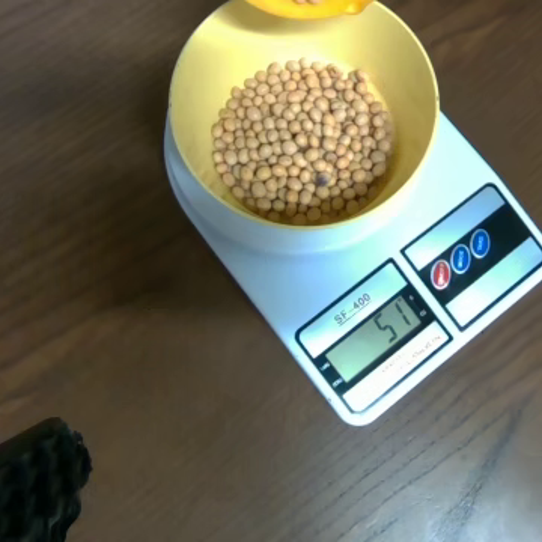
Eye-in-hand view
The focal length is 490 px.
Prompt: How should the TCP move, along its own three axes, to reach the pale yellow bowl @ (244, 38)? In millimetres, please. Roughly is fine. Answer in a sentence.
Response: Expressed in the hand's own frame, the displacement to the pale yellow bowl @ (244, 38) is 35 mm to the left, 70 mm up and 194 mm forward.

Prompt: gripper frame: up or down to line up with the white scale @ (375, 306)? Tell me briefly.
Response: Move the gripper down.

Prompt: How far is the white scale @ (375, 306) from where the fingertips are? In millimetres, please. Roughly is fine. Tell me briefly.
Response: Distance from the fingertips to the white scale: 170 mm.

